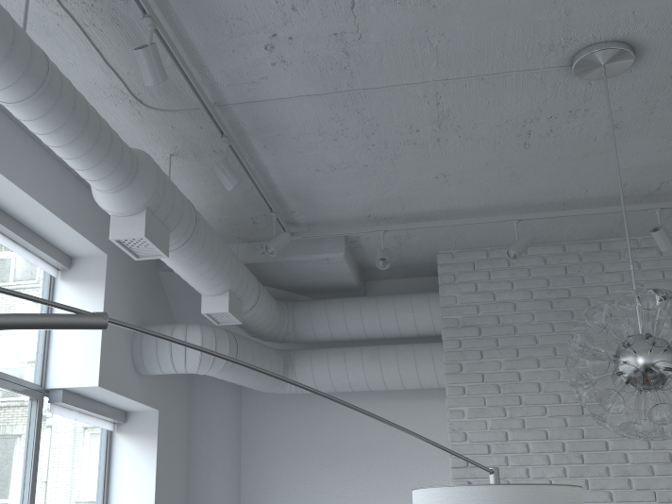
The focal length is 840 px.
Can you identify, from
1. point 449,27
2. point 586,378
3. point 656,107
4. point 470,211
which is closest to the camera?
point 586,378

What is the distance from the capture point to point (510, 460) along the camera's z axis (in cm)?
527

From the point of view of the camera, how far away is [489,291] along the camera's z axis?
223 inches

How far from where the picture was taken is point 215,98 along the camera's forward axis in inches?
147

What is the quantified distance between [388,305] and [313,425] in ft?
3.56

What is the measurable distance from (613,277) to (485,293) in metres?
0.81

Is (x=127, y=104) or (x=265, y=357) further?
(x=265, y=357)

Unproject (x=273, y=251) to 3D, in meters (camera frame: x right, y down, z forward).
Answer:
(-0.36, 0.00, 4.80)

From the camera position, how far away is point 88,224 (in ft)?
15.1

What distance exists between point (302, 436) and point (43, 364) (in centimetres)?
216

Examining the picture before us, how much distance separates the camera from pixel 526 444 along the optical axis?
17.4ft

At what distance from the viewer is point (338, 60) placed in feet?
11.4

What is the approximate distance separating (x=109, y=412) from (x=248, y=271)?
1.27 m

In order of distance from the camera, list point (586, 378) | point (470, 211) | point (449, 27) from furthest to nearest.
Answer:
1. point (470, 211)
2. point (449, 27)
3. point (586, 378)

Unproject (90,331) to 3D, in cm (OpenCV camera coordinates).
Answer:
(-140, 45, 468)

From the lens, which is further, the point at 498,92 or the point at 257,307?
the point at 257,307

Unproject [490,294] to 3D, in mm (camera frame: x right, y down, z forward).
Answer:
(1022, 286, 5628)

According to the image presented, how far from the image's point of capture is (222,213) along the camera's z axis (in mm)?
5046

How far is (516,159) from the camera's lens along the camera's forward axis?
444cm

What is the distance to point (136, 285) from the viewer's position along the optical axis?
17.1 ft

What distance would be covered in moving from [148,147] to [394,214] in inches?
64.5

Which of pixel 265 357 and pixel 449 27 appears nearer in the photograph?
pixel 449 27

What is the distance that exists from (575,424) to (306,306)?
76.6 inches
